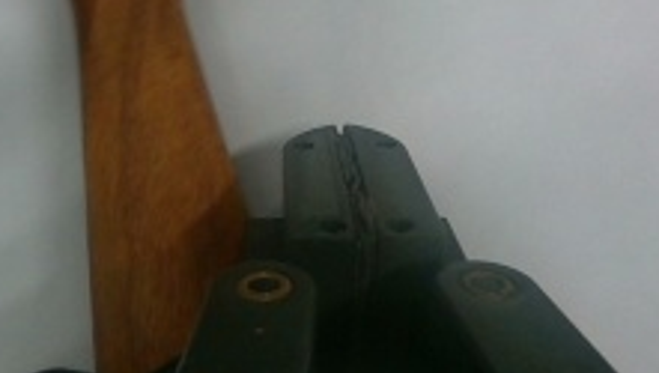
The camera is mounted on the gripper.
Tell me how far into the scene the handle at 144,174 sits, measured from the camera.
8.3 cm from the camera.
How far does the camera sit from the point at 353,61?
That's 11.9 cm.
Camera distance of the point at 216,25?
About 11.6 cm.
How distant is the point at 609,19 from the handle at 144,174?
approx 9.5 cm
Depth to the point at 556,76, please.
The point at 556,76 sits about 12.5 cm away.
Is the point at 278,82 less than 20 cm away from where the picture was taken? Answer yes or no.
yes
